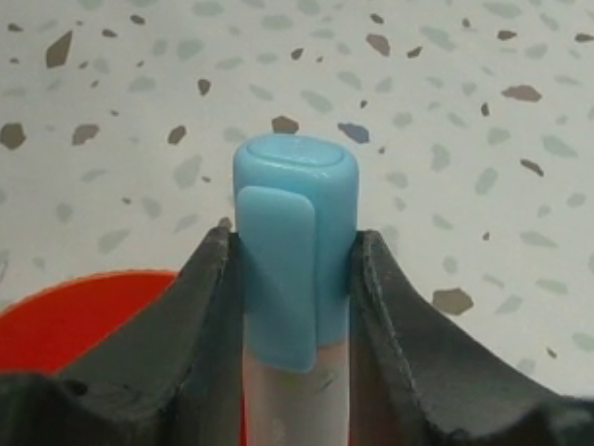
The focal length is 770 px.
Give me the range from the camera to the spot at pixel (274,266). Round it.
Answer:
roughly 6 inches
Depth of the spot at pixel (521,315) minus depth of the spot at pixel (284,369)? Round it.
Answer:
roughly 8 inches
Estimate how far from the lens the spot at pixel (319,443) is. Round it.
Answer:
roughly 7 inches
